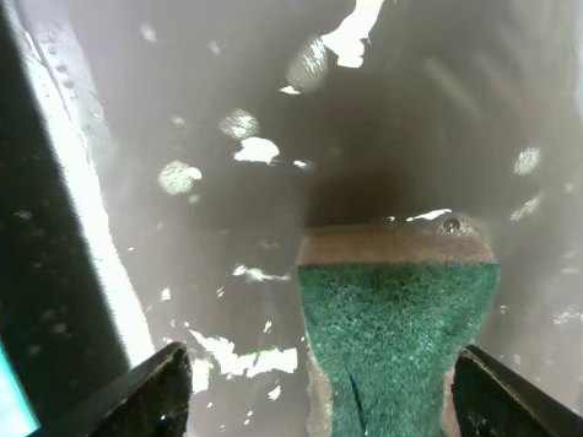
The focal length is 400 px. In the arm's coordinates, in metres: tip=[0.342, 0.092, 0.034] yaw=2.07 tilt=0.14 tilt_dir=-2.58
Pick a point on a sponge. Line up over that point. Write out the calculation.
Sponge: at (399, 284)
Spot straight below the gripper: (320, 336)
Offset right in the picture ≈ 0.020 m
Offset up in the picture ≈ 0.016 m
Picture right, in the arm's axes = (cos(yaw), sin(yaw)) = (cos(2.07), sin(2.07)) = (-0.479, 0.878)
Picture up, in the arm's axes = (-sin(yaw), cos(yaw)) = (-0.878, -0.479)
Move = offset right * picture right + offset up * picture up = 0.020 * (-0.479, 0.878) + 0.016 * (-0.878, -0.479) = (-0.024, 0.010) m
Target = tip + move = (0.342, 0.092) + (-0.024, 0.010) = (0.318, 0.102) m
Length of the move = sqrt((-0.024)^2 + 0.010^2) = 0.026 m
Lined up before moving (within 0.02 m)? 0.026 >= 0.02, so no
